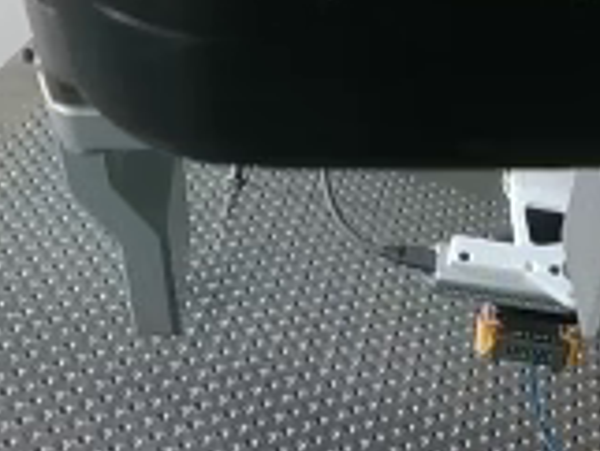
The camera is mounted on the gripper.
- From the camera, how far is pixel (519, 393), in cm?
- About 83.6 centimeters from the camera.
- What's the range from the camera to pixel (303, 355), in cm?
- It's roughly 81.8 centimeters from the lens.
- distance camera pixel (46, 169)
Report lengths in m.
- Close to 0.946 meters.
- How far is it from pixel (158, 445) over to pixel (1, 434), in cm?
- About 9.6 centimeters apart.
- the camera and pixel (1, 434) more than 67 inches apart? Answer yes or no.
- No.
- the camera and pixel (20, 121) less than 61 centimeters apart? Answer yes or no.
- No.
